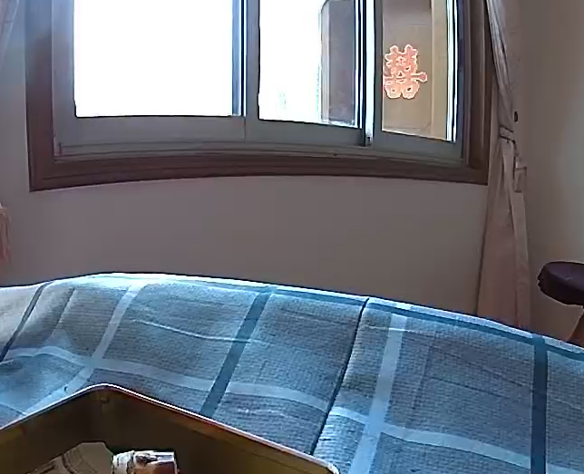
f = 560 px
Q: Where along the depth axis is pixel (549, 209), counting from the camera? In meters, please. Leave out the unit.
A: 2.39
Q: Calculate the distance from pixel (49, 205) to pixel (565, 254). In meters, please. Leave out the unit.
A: 2.15
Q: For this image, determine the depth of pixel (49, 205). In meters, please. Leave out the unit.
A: 1.11
